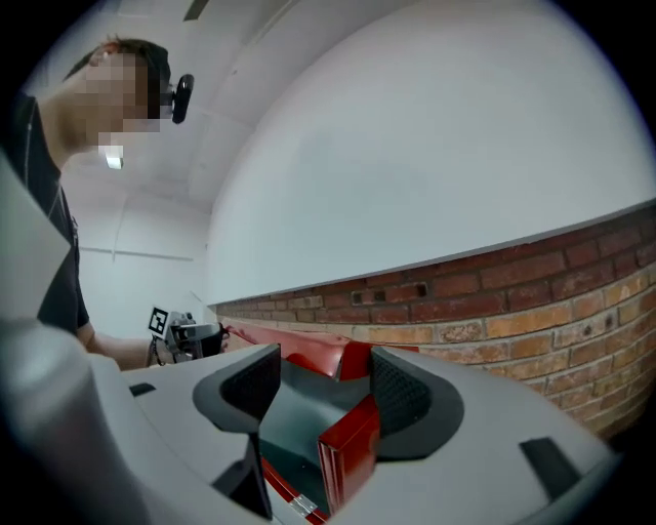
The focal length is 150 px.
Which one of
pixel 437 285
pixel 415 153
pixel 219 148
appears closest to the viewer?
pixel 415 153

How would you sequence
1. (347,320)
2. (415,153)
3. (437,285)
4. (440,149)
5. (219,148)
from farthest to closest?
(219,148), (347,320), (437,285), (415,153), (440,149)

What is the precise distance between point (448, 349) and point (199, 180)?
293.9 cm

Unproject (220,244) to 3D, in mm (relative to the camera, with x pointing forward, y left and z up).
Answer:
(1349, 1055, 187)

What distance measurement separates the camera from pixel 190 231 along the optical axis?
1.983m

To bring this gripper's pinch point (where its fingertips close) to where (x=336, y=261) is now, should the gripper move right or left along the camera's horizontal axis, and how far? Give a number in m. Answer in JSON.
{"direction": "right", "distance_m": 0.029}

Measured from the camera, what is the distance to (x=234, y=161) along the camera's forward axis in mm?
1574

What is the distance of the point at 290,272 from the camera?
0.514 meters

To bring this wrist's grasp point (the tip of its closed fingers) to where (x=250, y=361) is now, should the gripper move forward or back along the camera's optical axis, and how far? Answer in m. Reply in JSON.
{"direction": "back", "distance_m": 0.030}

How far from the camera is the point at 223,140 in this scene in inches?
50.04

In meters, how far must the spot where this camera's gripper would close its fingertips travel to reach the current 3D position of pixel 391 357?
0.052

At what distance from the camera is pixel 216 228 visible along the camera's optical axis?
5.405ft

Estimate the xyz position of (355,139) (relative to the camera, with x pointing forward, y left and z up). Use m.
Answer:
(0.387, -0.081, 0.369)

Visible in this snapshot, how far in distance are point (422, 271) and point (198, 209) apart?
10.438ft

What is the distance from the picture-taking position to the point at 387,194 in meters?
0.314

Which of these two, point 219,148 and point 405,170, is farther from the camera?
point 219,148

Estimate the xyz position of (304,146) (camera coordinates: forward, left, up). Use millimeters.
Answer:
(557, 96, 494)

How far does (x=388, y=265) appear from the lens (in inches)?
11.81

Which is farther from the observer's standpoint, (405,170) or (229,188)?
(229,188)

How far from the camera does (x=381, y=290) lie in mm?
443

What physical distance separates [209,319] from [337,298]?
89.48 inches

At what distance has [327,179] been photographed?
0.444 m

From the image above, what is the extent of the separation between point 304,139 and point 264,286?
0.662m

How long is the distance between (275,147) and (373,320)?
1029 mm

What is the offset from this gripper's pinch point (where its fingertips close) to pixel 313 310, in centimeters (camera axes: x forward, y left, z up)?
(51.5, 5.4, -14.0)

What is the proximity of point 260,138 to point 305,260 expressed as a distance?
125.0cm

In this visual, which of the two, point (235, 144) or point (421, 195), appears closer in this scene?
point (421, 195)
